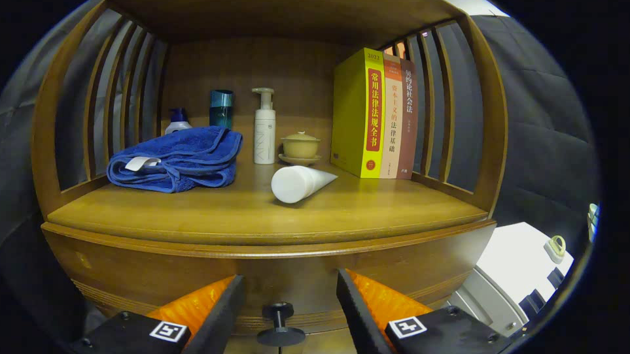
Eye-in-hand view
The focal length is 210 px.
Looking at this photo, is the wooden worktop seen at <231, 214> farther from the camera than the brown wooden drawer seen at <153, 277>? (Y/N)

Y

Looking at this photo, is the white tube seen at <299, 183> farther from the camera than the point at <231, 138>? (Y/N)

N

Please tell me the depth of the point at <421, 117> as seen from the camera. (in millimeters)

Somewhere near 396 millimeters.

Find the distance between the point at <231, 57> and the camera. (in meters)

It's 0.426 meters away.

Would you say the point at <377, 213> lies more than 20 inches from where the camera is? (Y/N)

N

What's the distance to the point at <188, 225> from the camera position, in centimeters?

Somewhere near 14.8 centimeters.

